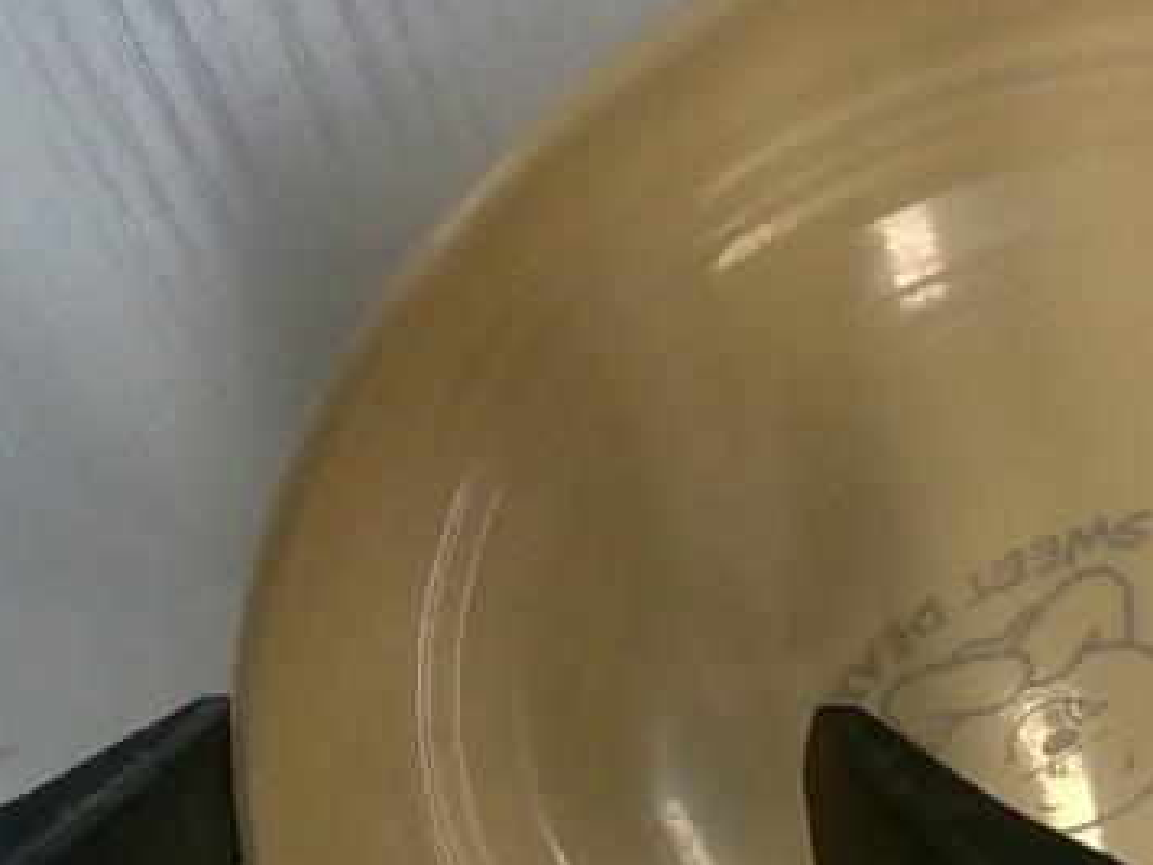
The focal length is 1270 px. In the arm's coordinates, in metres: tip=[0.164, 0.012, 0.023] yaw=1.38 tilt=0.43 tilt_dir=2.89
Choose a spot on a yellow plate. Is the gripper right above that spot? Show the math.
Yellow plate: pixel (1054, 335)
Where the gripper would land: (529, 691)
Error right in the picture ≈ 0.059 m
Error up in the picture ≈ 0.044 m
Picture right, in the arm's axes = (cos(yaw), sin(yaw)) = (cos(1.38), sin(1.38)) = (0.190, 0.982)
Picture up, in the arm's axes = (-sin(yaw), cos(yaw)) = (-0.982, 0.190)
Move = error right · picture right + error up · picture up = 0.059 · (0.190, 0.982) + 0.044 · (-0.982, 0.190) = (-0.032, 0.066) m
New position = tip + move = (0.164, 0.012) + (-0.032, 0.066) = (0.132, 0.078) m
Distance to move = √((-0.032)² + 0.066²) = 0.073 m
Lined up (within 0.02 m)? 0.073 ≥ 0.02, so no
